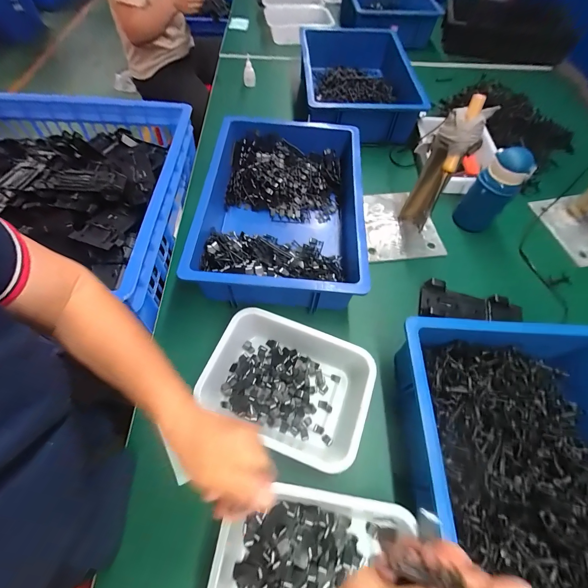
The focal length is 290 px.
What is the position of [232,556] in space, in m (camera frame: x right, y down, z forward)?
(-0.089, 0.379, 0.421)

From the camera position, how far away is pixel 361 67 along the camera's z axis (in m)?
1.05

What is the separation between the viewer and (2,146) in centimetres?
76.6

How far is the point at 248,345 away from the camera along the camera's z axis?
20.84 inches

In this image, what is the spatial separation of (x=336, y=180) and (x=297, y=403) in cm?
52.4

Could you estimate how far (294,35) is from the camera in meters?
1.02

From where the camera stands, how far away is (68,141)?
808 mm

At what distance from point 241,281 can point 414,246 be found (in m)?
0.43

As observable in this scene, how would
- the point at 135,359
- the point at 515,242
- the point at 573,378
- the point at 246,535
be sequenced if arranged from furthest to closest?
the point at 515,242 > the point at 573,378 > the point at 246,535 > the point at 135,359

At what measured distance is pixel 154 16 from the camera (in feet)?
3.70

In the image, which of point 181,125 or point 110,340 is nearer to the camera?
point 110,340

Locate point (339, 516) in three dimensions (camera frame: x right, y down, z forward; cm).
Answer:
(6.5, 32.0, 42.1)

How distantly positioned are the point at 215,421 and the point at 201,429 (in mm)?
13

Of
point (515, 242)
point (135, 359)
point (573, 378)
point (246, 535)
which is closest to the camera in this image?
point (135, 359)

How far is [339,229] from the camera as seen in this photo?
0.69 meters

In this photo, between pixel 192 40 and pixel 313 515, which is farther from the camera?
pixel 192 40

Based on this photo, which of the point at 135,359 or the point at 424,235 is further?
the point at 424,235

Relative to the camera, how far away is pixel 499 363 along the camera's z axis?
0.45 m

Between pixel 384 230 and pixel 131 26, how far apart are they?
4.332 feet

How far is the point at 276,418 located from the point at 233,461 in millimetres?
228

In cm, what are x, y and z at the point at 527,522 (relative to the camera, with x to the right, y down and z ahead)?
(27.9, 27.4, 35.0)

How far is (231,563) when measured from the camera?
1.363ft

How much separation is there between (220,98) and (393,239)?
3.423 ft
